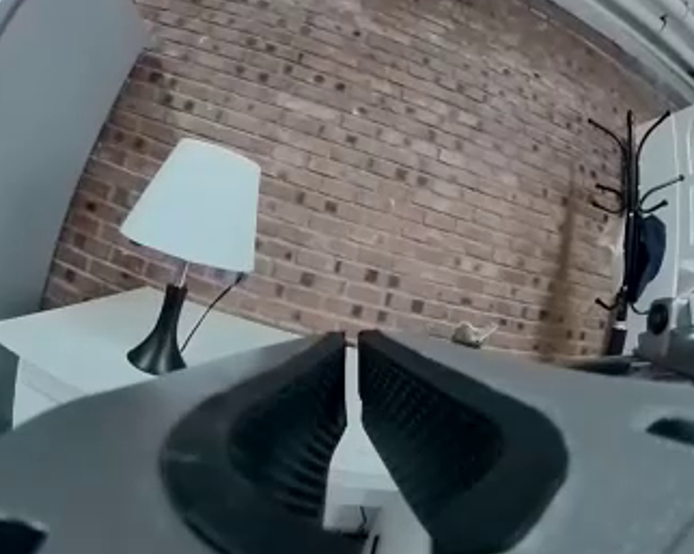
Who is nearer to the camera, the spot at 389,9 or the spot at 203,358? The spot at 203,358
How far into the scene is the spot at 524,52, counting from the camera? A rough figure will do. 112 cm
Would the spot at 203,339 be more than 37 cm from the camera in this shot? Yes or no? Yes
Under 200 cm from the camera, the spot at 358,307? Yes or no? Yes
